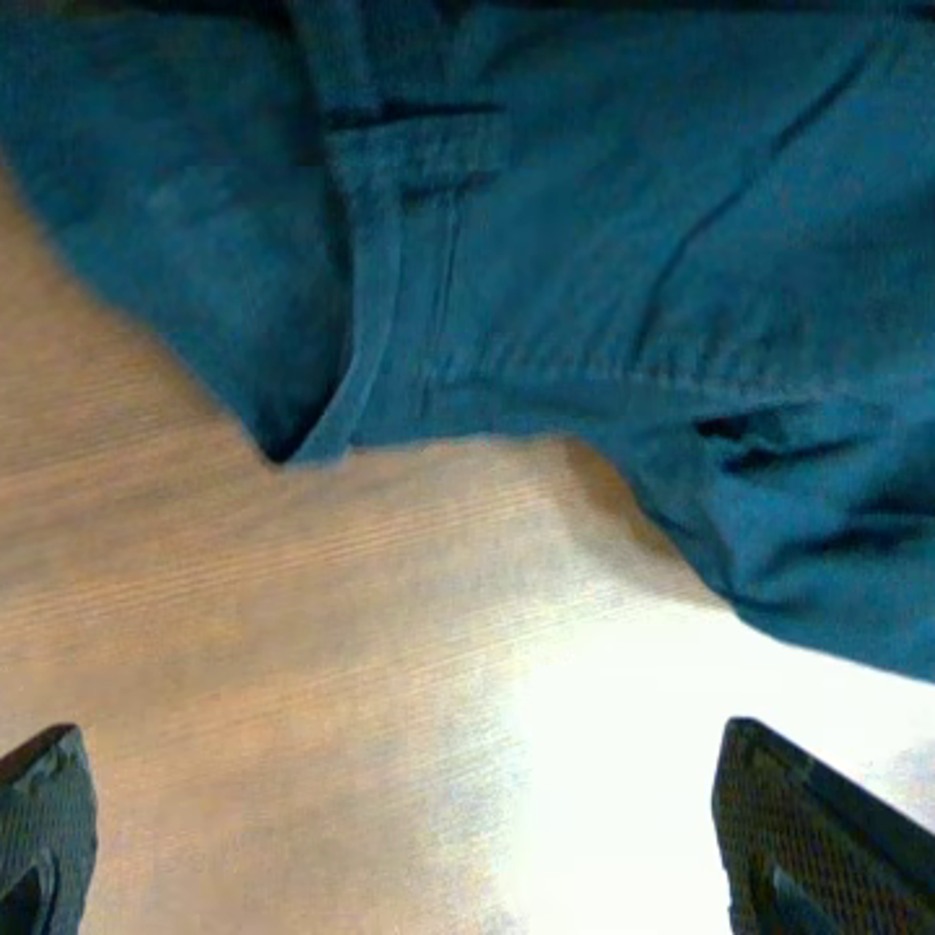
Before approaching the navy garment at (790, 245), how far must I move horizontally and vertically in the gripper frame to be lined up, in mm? Right 99 millimeters; up 29 millimeters.
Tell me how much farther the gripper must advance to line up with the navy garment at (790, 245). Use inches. 5.9 inches.
